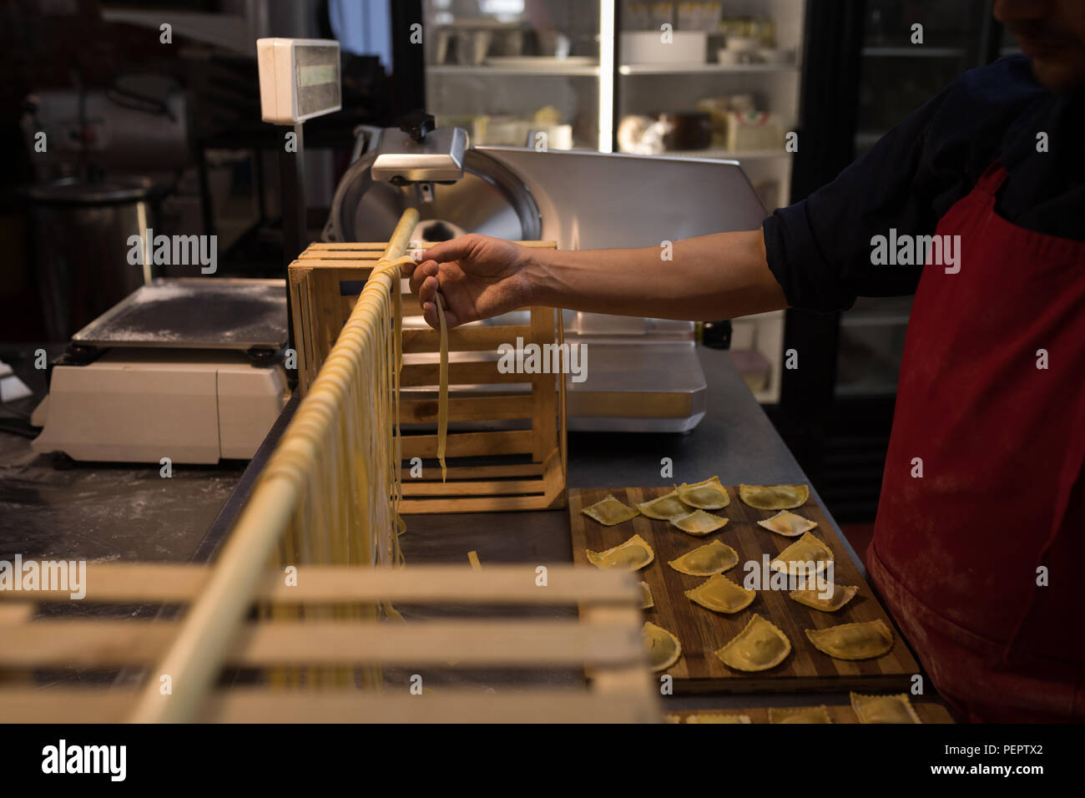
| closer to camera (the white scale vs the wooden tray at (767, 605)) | the wooden tray |
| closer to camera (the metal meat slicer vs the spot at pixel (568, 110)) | the metal meat slicer |
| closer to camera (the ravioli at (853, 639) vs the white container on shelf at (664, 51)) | the ravioli |
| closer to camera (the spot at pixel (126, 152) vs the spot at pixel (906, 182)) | the spot at pixel (906, 182) |
